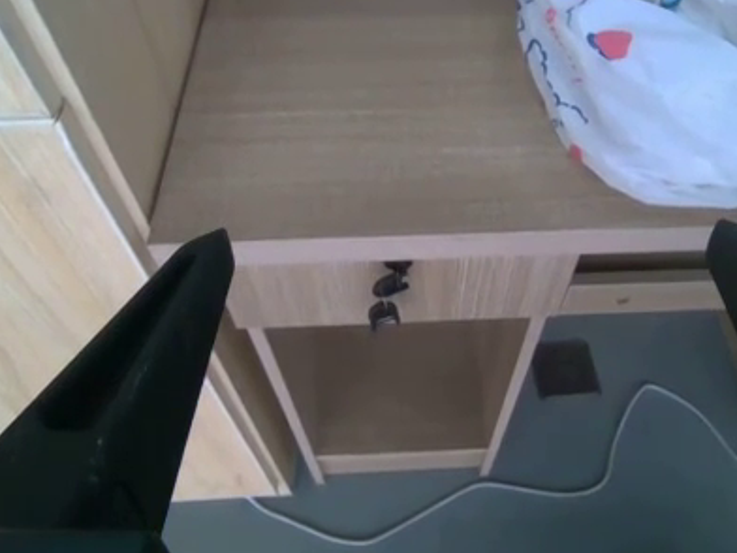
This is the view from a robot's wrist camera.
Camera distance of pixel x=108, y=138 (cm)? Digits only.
39.8
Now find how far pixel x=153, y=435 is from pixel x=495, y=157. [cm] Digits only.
42.3
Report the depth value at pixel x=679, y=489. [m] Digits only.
1.009
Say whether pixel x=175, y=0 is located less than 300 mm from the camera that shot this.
no
